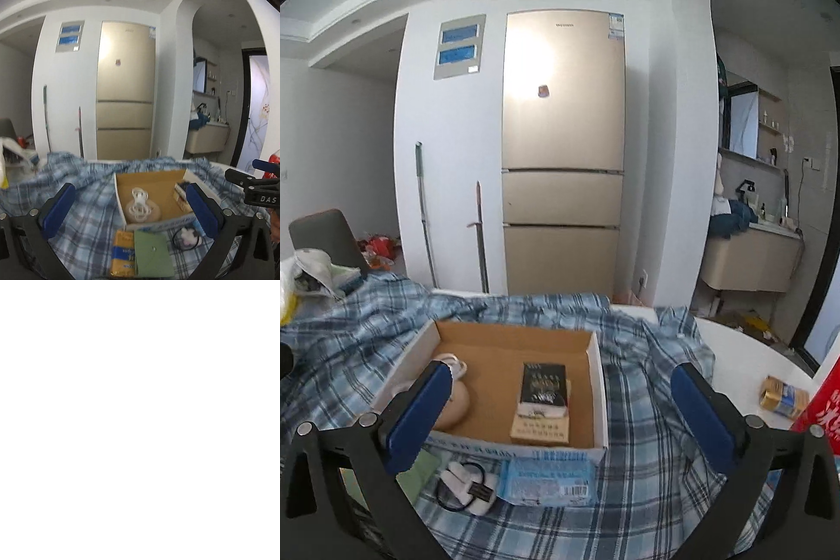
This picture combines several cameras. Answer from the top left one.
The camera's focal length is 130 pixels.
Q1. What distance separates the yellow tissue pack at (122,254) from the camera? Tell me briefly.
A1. 14.3 centimeters.

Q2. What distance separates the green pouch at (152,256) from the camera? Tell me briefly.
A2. 14.8 centimeters.

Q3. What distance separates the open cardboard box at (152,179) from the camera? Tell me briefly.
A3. 39.2 centimeters.

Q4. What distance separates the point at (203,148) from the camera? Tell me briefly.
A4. 162.2 centimeters.

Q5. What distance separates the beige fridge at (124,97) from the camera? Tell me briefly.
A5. 111.4 centimeters.

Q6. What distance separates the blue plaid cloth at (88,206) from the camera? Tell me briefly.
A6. 26.6 centimeters.

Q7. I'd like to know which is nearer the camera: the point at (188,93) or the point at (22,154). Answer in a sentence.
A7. The point at (22,154) sits closer.

